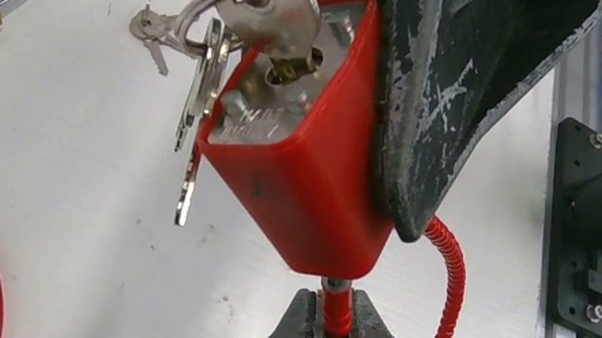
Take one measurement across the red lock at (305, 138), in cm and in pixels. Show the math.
Physical size ≈ 2.4 cm
Endpoints: (199, 145), (373, 135)
Size in pixels = sqrt((373 - 199)^2 + (145 - 135)^2) = 174 px
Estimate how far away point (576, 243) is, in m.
0.418
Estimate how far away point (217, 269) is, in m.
0.299
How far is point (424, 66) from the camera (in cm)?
7.5
